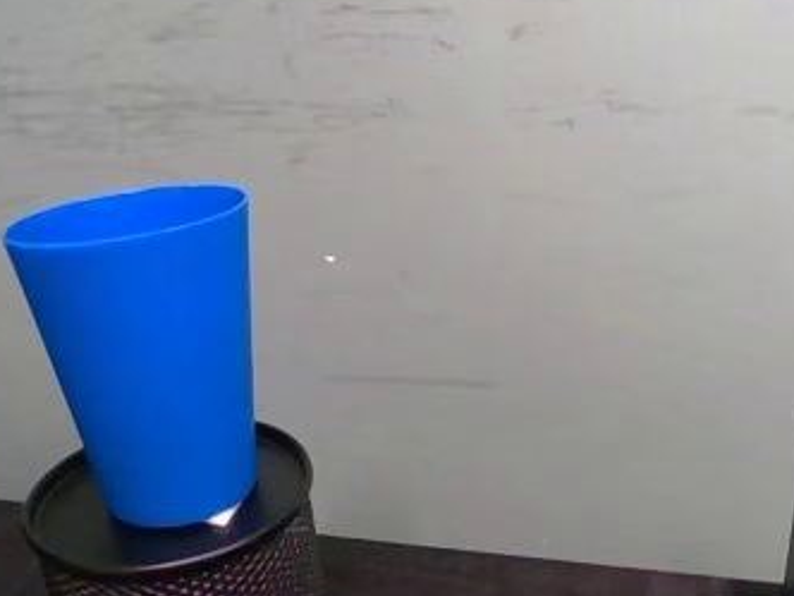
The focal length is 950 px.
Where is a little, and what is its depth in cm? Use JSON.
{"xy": [149, 355], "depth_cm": 22.7}
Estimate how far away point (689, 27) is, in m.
0.51
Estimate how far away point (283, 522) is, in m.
0.25
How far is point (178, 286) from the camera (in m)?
0.22
